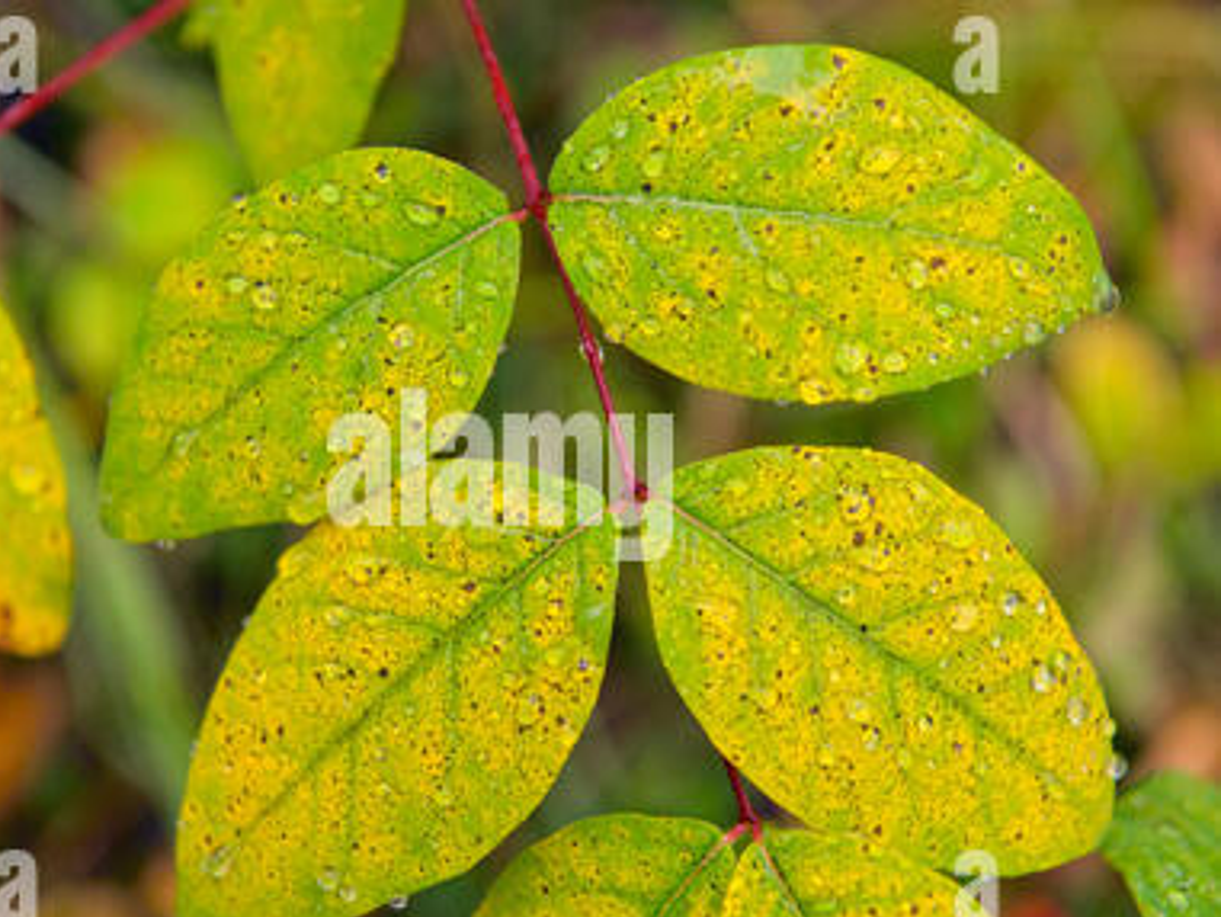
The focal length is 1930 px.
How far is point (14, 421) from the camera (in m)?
0.22
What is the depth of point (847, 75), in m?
0.20
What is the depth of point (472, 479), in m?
0.20
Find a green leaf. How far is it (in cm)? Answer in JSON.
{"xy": [815, 226], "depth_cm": 20.5}
